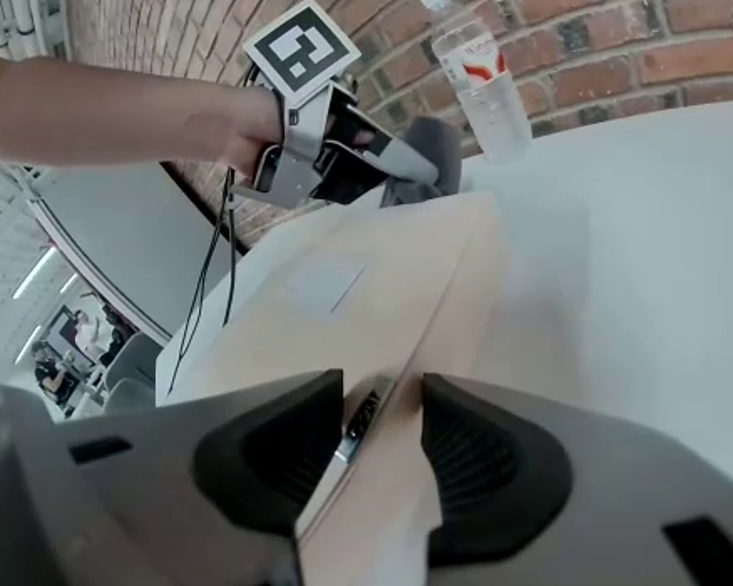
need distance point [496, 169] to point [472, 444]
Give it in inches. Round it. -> around 13 inches
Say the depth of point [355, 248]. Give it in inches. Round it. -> around 7 inches
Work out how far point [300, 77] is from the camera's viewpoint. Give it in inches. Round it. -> around 5 inches
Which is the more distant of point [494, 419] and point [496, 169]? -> point [496, 169]
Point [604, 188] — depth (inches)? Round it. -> around 6 inches
